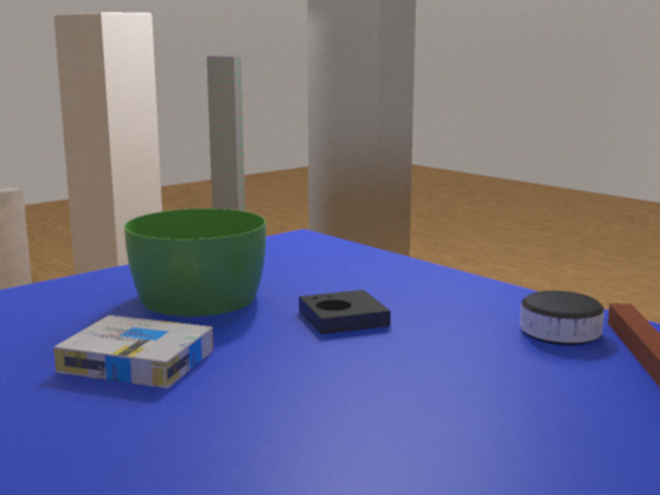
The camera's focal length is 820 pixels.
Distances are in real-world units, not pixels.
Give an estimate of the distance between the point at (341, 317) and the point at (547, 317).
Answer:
213mm.
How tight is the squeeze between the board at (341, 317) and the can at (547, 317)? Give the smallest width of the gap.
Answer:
139mm.
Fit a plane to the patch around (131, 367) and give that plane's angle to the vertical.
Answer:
0°.
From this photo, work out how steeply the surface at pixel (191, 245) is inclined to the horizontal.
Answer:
89°.
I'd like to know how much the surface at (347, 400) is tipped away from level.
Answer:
0°.
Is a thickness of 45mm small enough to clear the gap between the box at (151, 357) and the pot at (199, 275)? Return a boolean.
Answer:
True
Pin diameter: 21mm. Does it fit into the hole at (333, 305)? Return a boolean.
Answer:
True
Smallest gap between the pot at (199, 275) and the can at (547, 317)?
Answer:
300mm.
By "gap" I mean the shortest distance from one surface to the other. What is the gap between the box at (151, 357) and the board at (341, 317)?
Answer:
118mm.
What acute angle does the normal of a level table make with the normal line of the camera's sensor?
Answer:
75°.
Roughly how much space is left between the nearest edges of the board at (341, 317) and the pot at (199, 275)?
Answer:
57mm.
